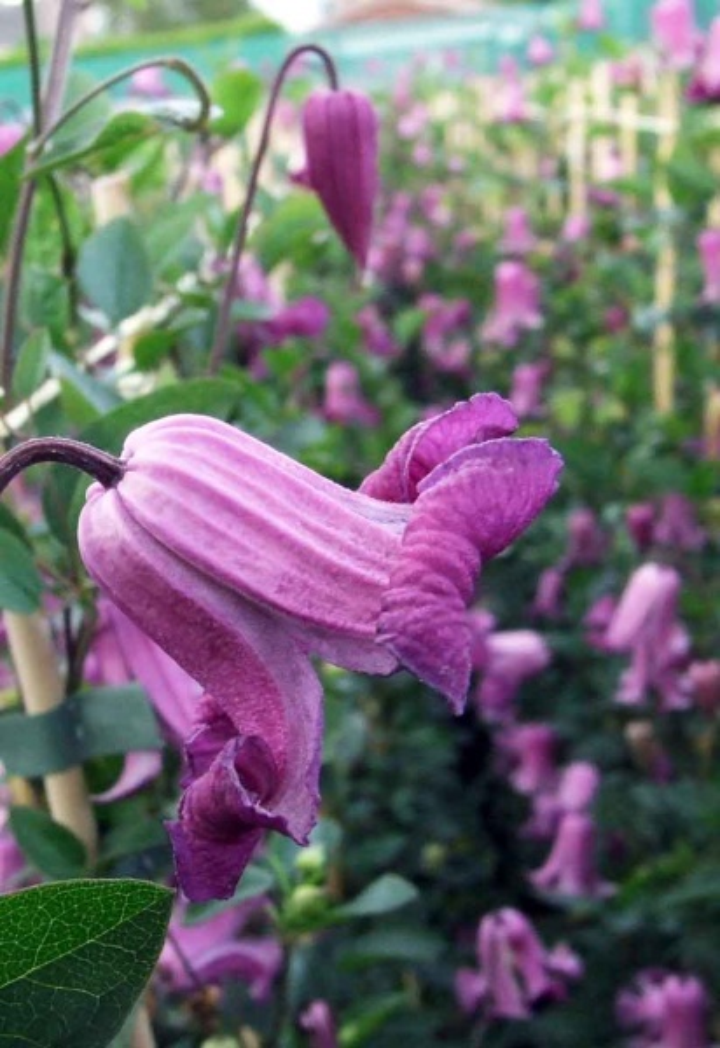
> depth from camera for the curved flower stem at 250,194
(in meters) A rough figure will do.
Looks like 0.28 meters.
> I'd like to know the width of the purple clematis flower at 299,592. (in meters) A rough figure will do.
I'd put it at 0.05 meters.
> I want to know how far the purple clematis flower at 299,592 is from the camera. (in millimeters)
Close to 203 millimeters.
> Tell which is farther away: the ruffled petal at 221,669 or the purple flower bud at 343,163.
My answer is the purple flower bud.
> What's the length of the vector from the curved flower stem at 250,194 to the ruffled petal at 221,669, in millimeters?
Close to 96 millimeters.
